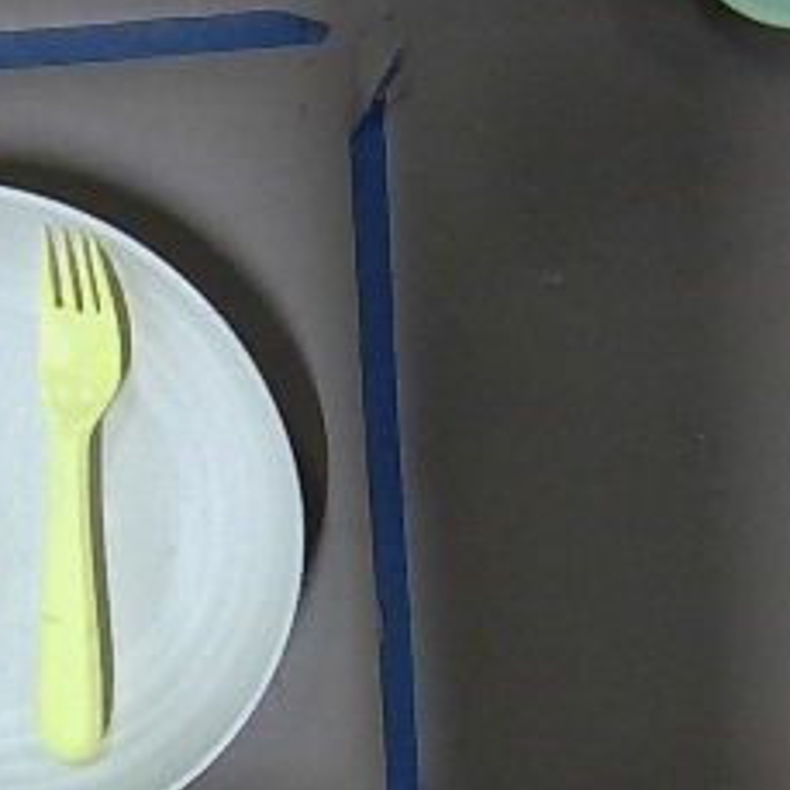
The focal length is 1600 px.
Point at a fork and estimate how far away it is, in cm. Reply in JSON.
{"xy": [77, 308], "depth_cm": 45.4}
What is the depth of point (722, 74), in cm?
44.3
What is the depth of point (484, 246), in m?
0.46
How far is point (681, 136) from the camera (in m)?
0.45
